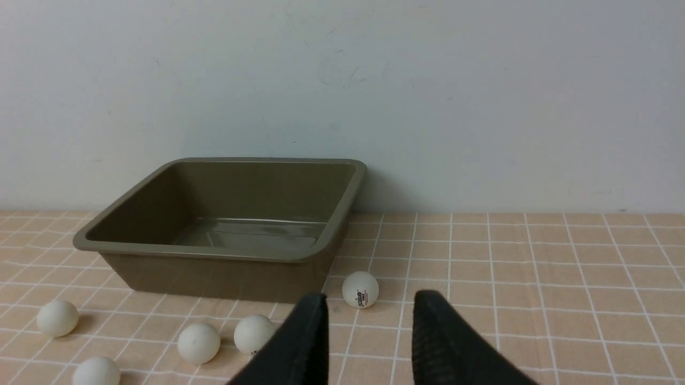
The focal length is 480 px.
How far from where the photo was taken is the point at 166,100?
0.678m

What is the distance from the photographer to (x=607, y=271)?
0.540 meters

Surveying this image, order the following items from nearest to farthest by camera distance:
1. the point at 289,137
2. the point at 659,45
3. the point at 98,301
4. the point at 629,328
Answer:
the point at 629,328, the point at 659,45, the point at 98,301, the point at 289,137

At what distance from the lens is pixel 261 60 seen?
0.622m

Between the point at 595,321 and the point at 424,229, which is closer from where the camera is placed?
the point at 595,321

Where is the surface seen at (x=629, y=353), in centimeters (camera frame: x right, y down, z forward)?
(25.0, 13.8, 44.1)

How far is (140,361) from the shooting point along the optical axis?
0.498 metres

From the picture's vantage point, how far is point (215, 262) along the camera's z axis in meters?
0.515

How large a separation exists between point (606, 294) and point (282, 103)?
0.446 meters

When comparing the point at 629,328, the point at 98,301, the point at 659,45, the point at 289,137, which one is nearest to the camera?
the point at 629,328

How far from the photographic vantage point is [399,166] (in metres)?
0.662

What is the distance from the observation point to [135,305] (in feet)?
1.893

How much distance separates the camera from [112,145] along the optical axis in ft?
2.410

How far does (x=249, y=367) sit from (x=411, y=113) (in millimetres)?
564

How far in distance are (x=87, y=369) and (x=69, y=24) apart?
457 mm

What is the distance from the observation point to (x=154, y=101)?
0.683 meters

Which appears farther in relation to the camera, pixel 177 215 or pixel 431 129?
pixel 177 215

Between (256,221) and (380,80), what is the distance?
271mm

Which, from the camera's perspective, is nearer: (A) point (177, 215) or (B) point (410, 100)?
(B) point (410, 100)

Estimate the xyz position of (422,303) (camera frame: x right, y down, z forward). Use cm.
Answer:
(1.6, 2.3, 10.9)

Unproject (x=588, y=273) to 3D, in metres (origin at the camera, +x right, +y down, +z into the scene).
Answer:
(0.261, 0.080, 0.540)

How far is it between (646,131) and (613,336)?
0.262 metres

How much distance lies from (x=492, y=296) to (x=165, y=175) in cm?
46.9
